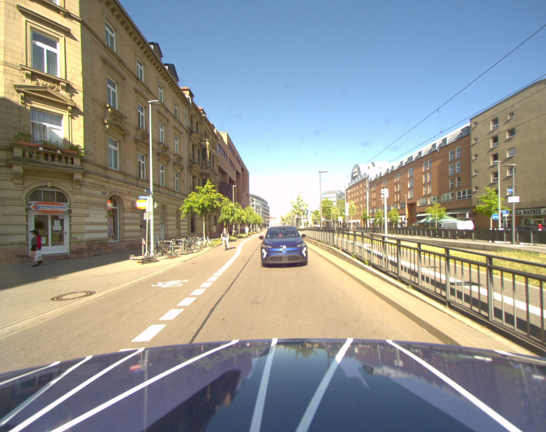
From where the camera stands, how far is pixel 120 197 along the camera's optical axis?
48.7ft

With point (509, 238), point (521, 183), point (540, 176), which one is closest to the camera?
point (509, 238)

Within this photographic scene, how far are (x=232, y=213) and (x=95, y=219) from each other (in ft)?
61.2

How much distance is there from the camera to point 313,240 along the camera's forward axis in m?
16.7

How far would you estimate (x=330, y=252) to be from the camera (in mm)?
10678

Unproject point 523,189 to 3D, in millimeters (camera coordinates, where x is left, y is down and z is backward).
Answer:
(-34181, -3508, -30093)

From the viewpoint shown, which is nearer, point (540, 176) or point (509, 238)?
point (509, 238)

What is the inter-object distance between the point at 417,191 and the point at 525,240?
47865 millimetres

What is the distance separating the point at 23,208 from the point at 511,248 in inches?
932

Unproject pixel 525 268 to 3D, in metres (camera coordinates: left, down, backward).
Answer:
(-8.60, 1.80, -7.38)

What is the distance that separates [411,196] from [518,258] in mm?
56926

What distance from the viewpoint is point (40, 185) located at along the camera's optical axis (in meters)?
10.9

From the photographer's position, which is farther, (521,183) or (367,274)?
(521,183)

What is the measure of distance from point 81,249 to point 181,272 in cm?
703

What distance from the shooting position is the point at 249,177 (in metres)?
79.9

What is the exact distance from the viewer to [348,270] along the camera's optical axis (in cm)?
734

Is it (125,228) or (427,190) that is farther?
(427,190)

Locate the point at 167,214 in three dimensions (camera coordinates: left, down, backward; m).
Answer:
(9.93, -0.05, -21.07)

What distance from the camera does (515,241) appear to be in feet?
41.2

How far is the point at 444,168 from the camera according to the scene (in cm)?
4572

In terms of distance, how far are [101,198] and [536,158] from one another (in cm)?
4711

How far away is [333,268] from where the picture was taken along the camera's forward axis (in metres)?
7.94

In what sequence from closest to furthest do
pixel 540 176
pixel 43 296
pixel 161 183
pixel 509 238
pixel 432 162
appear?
pixel 43 296
pixel 509 238
pixel 161 183
pixel 540 176
pixel 432 162
